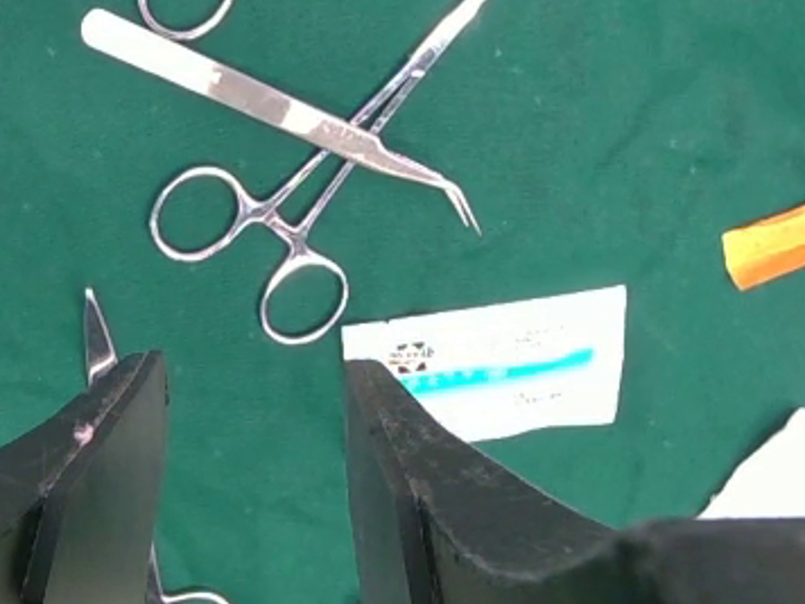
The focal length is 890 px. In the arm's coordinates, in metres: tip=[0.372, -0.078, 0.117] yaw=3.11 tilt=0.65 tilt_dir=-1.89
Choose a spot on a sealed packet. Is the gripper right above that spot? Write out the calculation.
Sealed packet: at (507, 360)
Where the gripper would land: (186, 235)
Offset right in the picture ≈ 0.099 m
Offset up in the picture ≈ -0.045 m
Picture right, in the arm's axes = (cos(yaw), sin(yaw)) = (cos(3.11), sin(3.11)) = (-1.000, 0.032)
Picture up, in the arm's axes = (-sin(yaw), cos(yaw)) = (-0.032, -1.000)
Move = offset right × picture right + offset up × picture up = 0.099 × (-1.000, 0.032) + (-0.045) × (-0.032, -1.000) = (-0.098, 0.048) m
New position = tip + move = (0.372, -0.078) + (-0.098, 0.048) = (0.274, -0.030) m
Length of the move = √((-0.098)² + 0.048²) = 0.109 m
Lined up (within 0.02 m)? 0.109 ≥ 0.02, so no
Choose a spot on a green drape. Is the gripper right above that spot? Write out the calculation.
Green drape: at (643, 14)
Where the gripper would land: (186, 235)
Offset right in the picture ≈ 0.133 m
Offset up in the picture ≈ 0.060 m
Picture right, in the arm's axes = (cos(yaw), sin(yaw)) = (cos(3.11), sin(3.11)) = (-1.000, 0.032)
Picture up, in the arm's axes = (-sin(yaw), cos(yaw)) = (-0.032, -1.000)
Move = offset right × picture right + offset up × picture up = 0.133 × (-1.000, 0.032) + 0.060 × (-0.032, -1.000) = (-0.135, -0.056) m
New position = tip + move = (0.372, -0.078) + (-0.135, -0.056) = (0.237, -0.134) m
Length of the move = √((-0.135)² + (-0.056)²) = 0.146 m
Lined up (within 0.02 m)? 0.146 ≥ 0.02, so no
